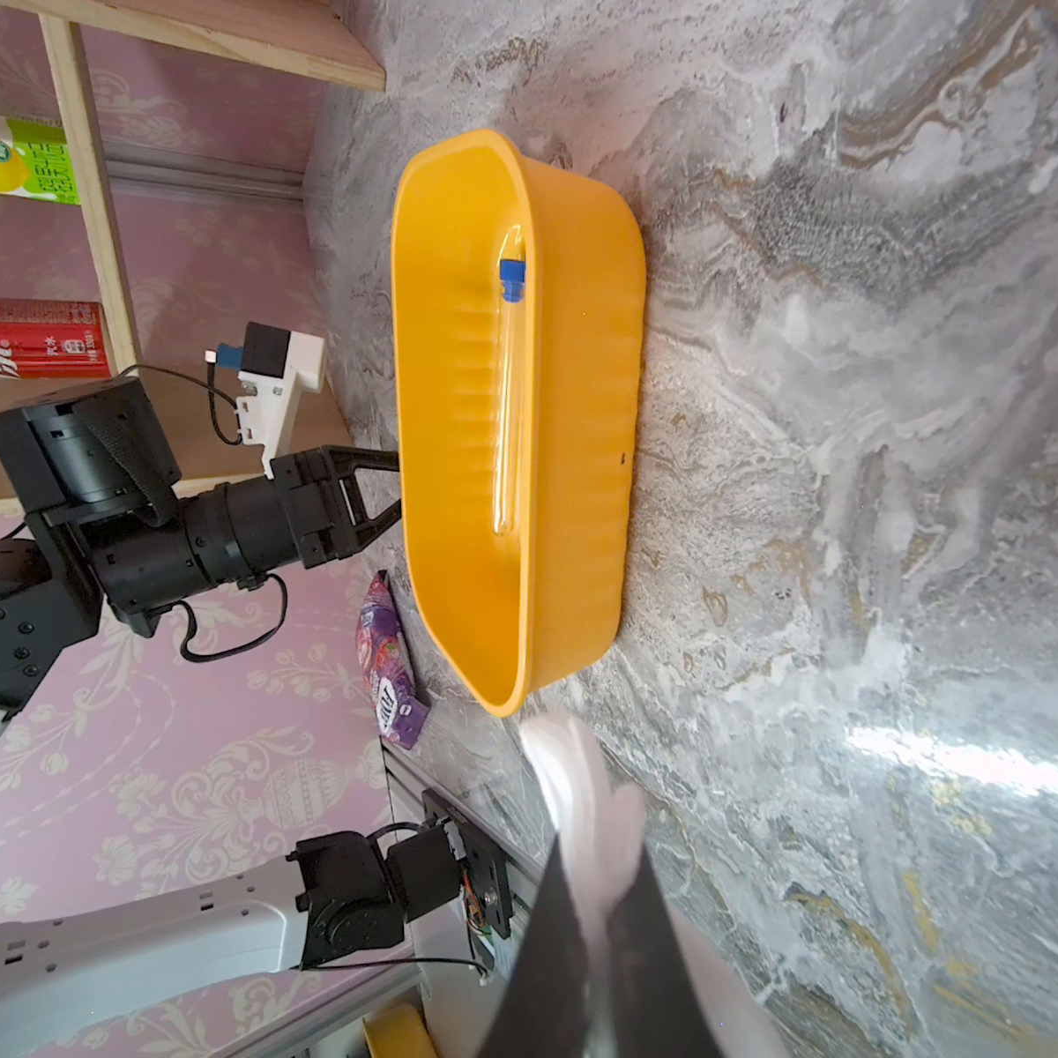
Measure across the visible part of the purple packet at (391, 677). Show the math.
Actual span ~ 17.3 cm
Endpoints: (367, 592), (411, 747)
Span in the image = sqrt((411 - 367)**2 + (747 - 592)**2) = 161 px
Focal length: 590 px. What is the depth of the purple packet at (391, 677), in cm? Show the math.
Depth = focal length * actual span / span in the image = 590 * 17.3 / 161 = 63.4 cm
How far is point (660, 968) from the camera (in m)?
0.067
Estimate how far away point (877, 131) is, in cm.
16.9
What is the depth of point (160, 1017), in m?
0.687
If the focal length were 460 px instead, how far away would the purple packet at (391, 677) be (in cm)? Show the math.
Depth = focal length * actual span / span in the image = 460 * 17.3 / 161 = 49.4 cm
